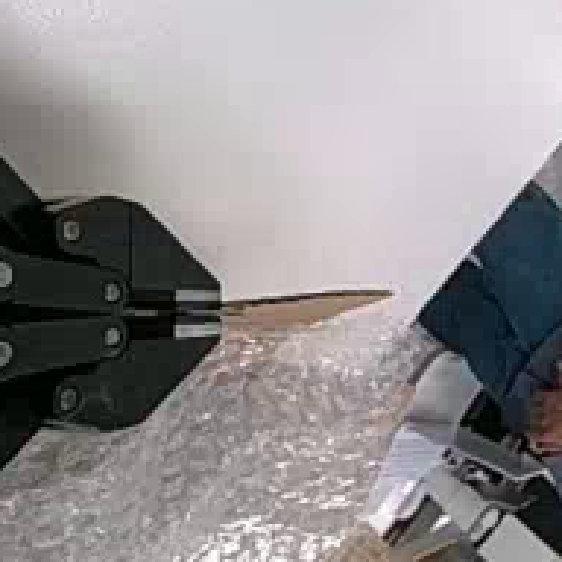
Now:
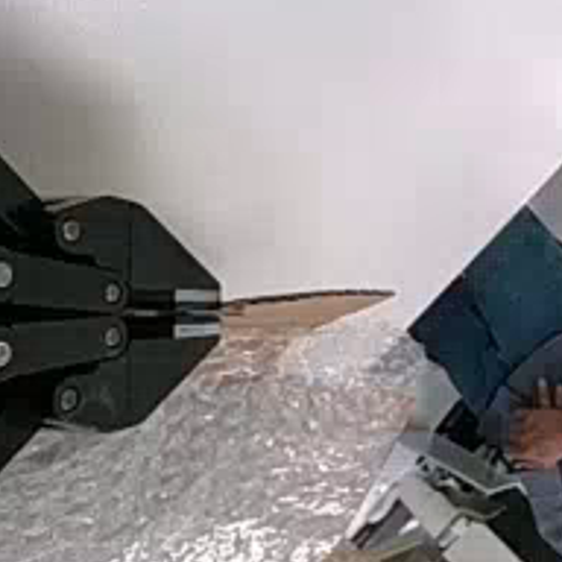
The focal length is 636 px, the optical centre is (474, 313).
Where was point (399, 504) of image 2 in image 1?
[428, 500]
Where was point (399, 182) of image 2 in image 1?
[395, 158]
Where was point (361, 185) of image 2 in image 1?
[355, 162]
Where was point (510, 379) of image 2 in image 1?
[529, 363]
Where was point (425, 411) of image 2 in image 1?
[447, 404]
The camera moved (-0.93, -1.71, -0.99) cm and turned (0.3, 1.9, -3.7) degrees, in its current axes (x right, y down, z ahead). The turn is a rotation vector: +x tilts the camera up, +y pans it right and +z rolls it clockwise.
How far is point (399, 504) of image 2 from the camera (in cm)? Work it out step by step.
In image 1: (428, 500)
Lens distortion: small
With the camera's turn undone = (428, 500) rotated by (-0.3, -1.9, 3.7) degrees = (395, 500)
Parallax in x = 395 - 399 = -4 px, too small to triangulate
Depth by eye ≈ 163.9 cm
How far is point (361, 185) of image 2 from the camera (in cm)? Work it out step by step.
In image 1: (355, 162)
Lens distortion: small
With the camera's turn undone = (355, 162) rotated by (-0.3, -1.9, 3.7) degrees = (343, 156)
Parallax in y = 156 - 185 = -29 px
Pixels from centre = 156 - 313 = -157 px
Depth = (focal length * move down - pixels from centre * move ahead) / parallax = (636 * (-1.71) - (-157) * (-0.99)) / (-29) = (-1087.56 - 155.43) / (-29) = -1242.99 / (-29) = 42.9 cm
